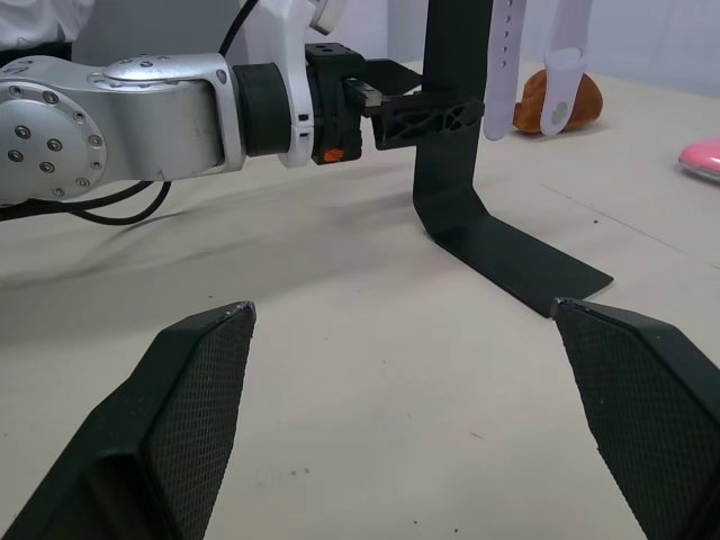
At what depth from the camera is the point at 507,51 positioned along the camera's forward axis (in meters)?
0.247

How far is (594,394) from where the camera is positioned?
3.42 inches

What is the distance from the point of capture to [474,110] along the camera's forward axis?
9.98 inches

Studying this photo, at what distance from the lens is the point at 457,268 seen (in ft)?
0.851

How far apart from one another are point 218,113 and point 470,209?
0.172 metres

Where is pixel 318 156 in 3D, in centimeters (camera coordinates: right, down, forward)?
(-2.3, -6.1, 24.4)

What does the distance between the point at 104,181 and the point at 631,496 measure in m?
0.229

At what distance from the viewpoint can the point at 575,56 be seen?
11.56 inches

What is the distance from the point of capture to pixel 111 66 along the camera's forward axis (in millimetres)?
201

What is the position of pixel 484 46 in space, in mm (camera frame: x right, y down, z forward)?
(66, -120, 238)

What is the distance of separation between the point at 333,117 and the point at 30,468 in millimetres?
200

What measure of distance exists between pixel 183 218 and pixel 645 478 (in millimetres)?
312

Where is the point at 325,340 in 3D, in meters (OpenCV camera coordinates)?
(-0.017, 0.034, 0.211)

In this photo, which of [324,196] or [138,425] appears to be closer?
[138,425]

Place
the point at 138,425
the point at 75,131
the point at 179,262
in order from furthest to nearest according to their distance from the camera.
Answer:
the point at 179,262
the point at 75,131
the point at 138,425

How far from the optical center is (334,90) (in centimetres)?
23.0

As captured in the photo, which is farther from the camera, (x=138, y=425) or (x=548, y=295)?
(x=548, y=295)

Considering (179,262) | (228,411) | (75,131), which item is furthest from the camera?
(179,262)

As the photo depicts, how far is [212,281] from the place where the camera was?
25.3 cm

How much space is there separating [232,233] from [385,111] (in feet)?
0.452

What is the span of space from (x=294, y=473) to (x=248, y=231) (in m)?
0.186

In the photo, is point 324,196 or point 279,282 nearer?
point 279,282

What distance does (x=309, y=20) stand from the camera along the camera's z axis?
21.6cm
